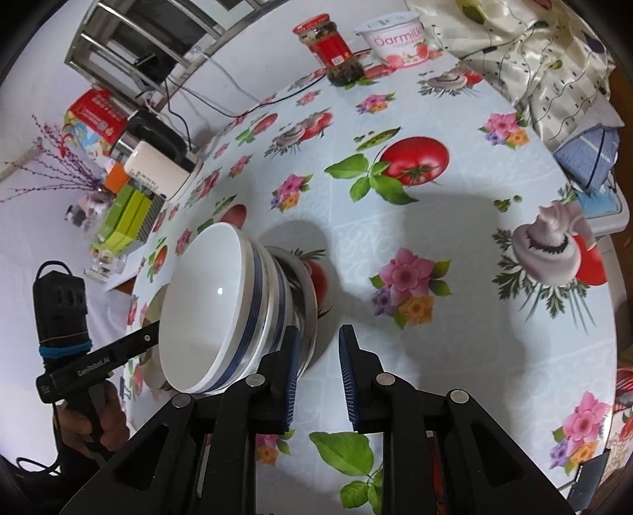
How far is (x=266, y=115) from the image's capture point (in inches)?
17.44

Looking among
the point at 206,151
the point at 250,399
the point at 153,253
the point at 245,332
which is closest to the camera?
the point at 250,399

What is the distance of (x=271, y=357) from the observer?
0.309 feet

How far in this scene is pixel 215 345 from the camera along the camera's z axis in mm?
160

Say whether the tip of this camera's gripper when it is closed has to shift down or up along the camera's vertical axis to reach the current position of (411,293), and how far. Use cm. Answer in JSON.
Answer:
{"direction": "up", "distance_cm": 2.0}

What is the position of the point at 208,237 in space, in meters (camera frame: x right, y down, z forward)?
(-0.076, -0.023, 0.160)

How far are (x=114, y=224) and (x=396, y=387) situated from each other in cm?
79.3

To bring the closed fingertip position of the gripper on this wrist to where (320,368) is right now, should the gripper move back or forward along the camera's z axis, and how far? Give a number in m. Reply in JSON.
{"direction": "forward", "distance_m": 0.043}

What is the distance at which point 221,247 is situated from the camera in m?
0.160

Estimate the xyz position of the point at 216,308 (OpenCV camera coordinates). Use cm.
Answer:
(-7.5, 3.0, 17.1)

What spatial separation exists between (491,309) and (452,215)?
0.075 meters

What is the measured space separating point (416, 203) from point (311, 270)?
105 millimetres

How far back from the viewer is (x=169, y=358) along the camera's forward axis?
0.145 metres

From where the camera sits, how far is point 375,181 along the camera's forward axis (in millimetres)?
210

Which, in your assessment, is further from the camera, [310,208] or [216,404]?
[310,208]

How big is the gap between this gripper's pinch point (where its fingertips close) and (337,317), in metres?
0.054

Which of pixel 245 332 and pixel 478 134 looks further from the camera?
pixel 478 134

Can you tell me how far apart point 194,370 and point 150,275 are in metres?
0.428

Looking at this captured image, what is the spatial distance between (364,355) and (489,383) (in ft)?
0.293

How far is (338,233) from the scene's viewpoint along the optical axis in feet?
0.692

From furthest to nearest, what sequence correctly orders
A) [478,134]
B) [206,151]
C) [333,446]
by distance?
[206,151]
[478,134]
[333,446]

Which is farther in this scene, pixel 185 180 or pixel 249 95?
pixel 249 95

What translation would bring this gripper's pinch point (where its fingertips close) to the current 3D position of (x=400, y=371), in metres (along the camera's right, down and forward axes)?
(0.053, 0.029, 0.011)

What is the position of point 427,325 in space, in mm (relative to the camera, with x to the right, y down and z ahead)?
(72, 36, 143)

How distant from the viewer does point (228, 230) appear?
14.4 centimetres

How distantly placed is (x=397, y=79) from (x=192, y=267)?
1.203 ft

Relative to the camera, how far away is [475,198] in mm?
151
